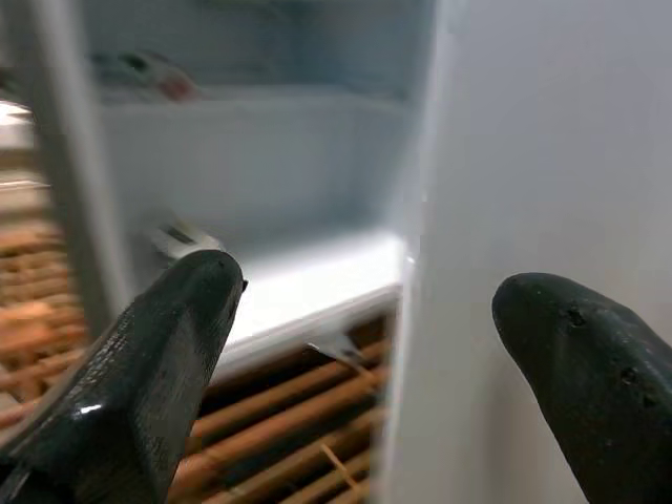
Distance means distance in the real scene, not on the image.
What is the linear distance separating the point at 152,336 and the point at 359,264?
1.527 ft

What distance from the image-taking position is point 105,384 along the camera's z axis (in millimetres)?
58

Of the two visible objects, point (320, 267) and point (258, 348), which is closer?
point (258, 348)

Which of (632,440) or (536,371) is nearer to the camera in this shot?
(632,440)

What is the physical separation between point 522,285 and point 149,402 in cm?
7.7

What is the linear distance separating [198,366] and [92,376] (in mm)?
20

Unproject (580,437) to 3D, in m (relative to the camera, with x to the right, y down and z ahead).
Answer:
(0.044, 0.033, 0.075)

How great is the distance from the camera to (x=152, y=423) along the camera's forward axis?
6.3cm

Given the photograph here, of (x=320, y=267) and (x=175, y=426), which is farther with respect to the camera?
(x=320, y=267)

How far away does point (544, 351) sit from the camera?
84 millimetres

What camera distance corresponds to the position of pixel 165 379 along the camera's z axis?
65 mm

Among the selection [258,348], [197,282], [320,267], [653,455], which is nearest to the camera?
[653,455]

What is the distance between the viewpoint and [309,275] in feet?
1.633

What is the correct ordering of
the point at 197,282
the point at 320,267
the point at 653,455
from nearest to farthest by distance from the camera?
the point at 653,455 < the point at 197,282 < the point at 320,267

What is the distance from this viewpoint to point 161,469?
6.7 centimetres

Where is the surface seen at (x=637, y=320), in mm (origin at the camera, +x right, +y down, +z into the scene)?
(52, 12, 72)

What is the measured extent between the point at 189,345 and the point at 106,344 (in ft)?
0.044

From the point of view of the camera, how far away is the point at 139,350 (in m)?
0.063

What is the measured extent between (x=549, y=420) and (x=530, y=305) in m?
0.023

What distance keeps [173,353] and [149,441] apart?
0.013 m

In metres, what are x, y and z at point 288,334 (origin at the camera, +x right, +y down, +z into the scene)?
(-0.044, 0.084, 0.425)

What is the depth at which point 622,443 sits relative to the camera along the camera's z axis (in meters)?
0.066

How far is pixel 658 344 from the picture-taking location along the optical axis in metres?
0.066
